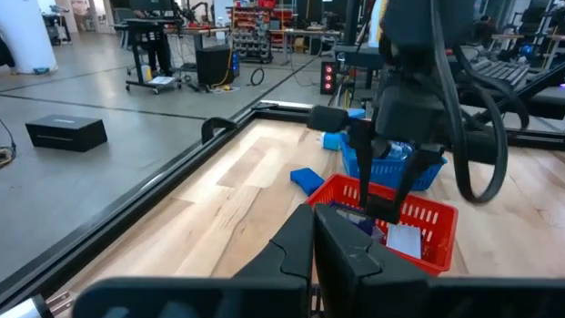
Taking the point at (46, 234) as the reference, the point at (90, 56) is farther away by 394 centimeters.
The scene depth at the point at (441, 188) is 48 centimeters.
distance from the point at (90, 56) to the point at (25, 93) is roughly 184 centimeters
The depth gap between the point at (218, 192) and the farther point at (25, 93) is 355 centimeters.
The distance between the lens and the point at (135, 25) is 380 centimeters.
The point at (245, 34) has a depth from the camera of 524 centimeters.
